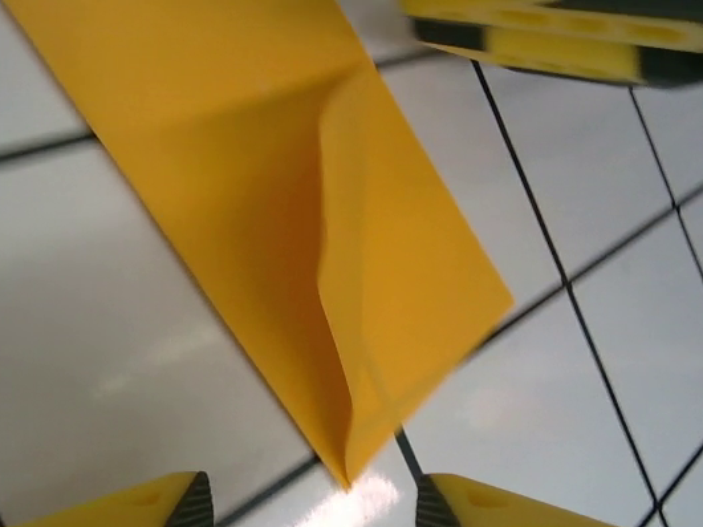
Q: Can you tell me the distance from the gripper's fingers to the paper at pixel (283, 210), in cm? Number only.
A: 8.4
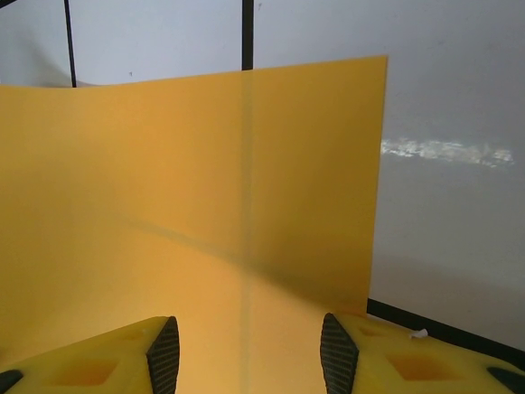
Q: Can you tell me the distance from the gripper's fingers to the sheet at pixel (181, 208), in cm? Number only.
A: 5.1
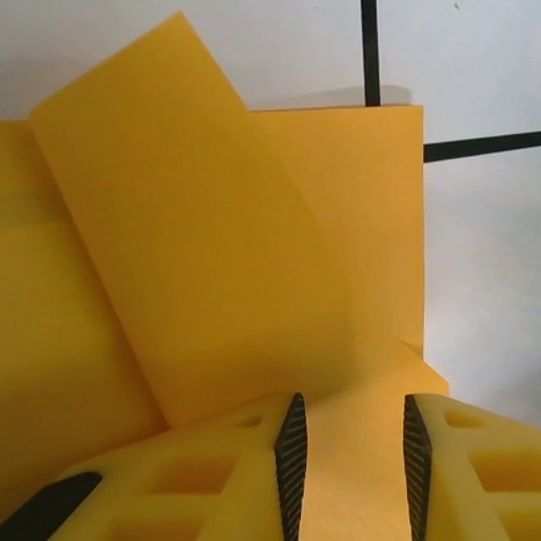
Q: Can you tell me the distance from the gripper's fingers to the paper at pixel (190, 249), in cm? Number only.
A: 4.3
